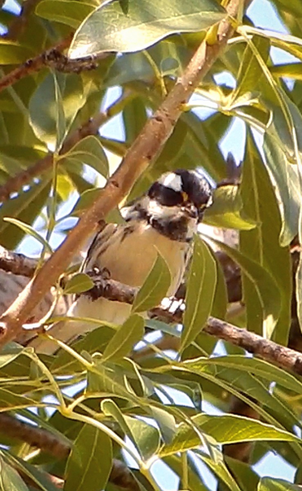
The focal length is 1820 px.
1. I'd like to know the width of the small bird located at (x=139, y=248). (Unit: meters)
0.043 meters
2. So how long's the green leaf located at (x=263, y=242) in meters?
0.082 meters
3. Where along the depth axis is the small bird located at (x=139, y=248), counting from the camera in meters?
0.834 meters
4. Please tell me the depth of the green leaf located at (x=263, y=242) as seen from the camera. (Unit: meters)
0.707 meters
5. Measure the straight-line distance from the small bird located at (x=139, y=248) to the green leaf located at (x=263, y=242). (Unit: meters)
0.136 meters
